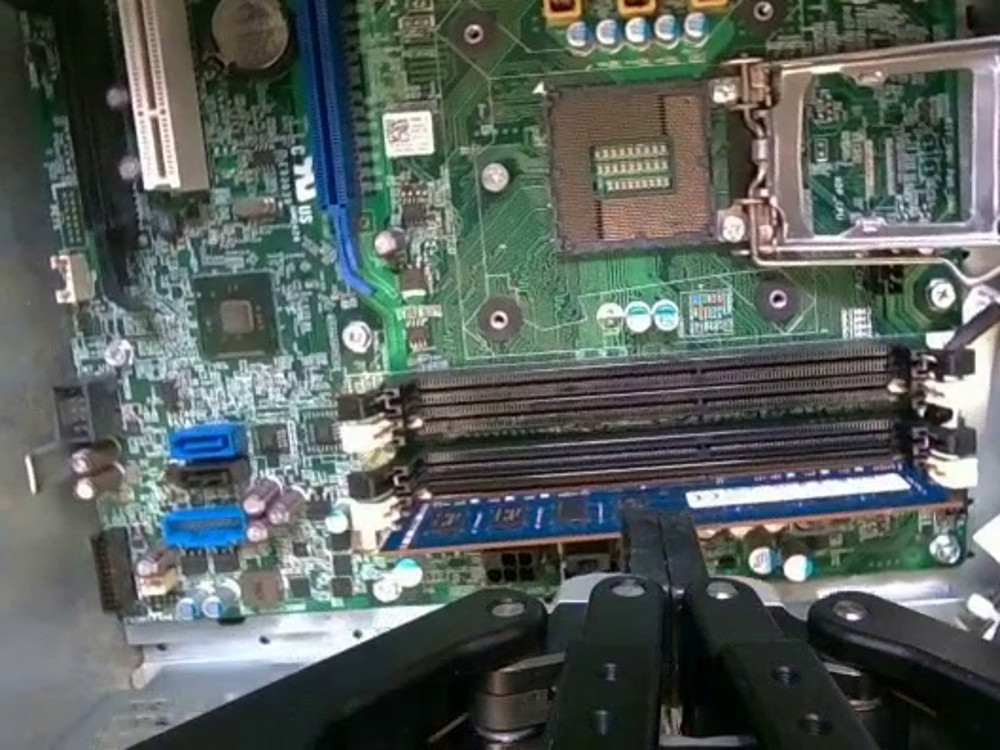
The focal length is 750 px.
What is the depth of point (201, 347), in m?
0.206
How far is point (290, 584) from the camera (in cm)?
21.4
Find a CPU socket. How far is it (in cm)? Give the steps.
Position in the image: (631, 169)
Edges: (627, 87), (634, 247)
Apparent size = sqrt((634 - 627)^2 + (247 - 87)^2) = 160 px
Physical size: about 4.2 cm
Distance = focal length * physical size / apparent size = 750 * 4.2 / 160 = 19.7 cm
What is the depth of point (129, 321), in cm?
20.5
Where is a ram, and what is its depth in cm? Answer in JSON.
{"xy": [792, 493], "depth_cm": 18.3}
